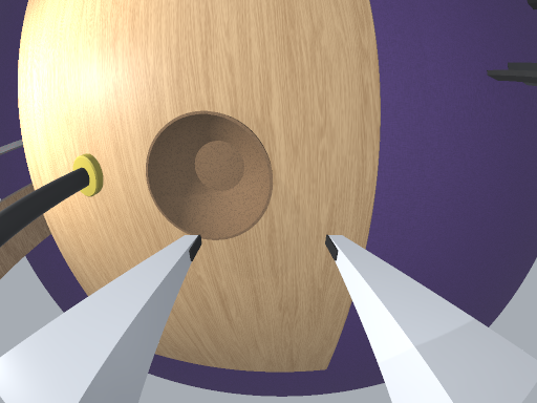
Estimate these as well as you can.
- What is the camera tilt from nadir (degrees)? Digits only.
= 25
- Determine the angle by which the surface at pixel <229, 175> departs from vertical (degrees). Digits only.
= 90
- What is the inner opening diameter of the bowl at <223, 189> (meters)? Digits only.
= 0.160
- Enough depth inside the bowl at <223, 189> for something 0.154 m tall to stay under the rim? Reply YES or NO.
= NO
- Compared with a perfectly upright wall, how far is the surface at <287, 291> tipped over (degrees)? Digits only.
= 90
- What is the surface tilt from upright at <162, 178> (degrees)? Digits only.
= 22
